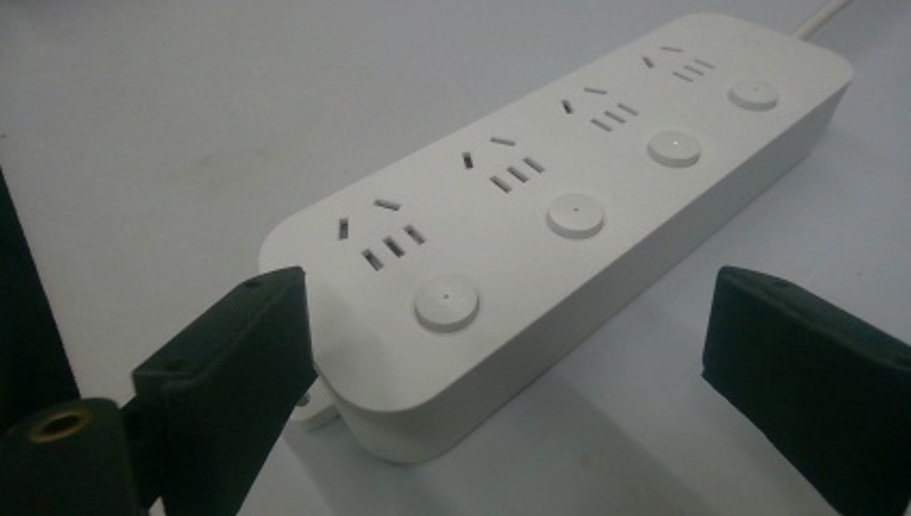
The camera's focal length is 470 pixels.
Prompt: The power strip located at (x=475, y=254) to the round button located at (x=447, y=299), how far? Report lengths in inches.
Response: Roughly 0.6 inches in a straight line.

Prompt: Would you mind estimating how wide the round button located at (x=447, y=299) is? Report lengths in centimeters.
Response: About 1.4 centimeters.

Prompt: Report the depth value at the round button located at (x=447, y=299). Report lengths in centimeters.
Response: About 10.7 centimeters.

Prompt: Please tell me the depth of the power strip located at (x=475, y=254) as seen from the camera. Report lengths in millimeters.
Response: Around 117 millimeters.

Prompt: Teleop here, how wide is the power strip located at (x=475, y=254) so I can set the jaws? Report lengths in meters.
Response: 0.074 meters, roughly.

